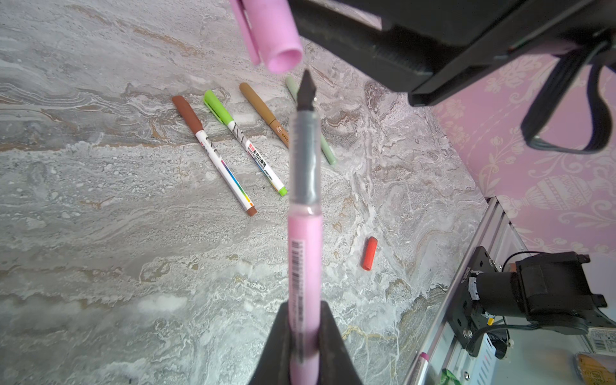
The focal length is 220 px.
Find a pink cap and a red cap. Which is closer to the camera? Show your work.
Pink cap: at (276, 40), depth ≈ 6.4 cm
Red cap: at (369, 254), depth ≈ 28.8 cm
Comparison: 6.4 < 28.8
Closer: pink cap
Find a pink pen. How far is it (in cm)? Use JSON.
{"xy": [305, 254], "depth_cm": 6.7}
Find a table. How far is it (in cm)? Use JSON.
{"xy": [100, 267], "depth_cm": 16.5}
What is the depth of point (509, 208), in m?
0.571
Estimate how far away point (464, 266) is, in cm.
40.3
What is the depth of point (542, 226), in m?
0.539
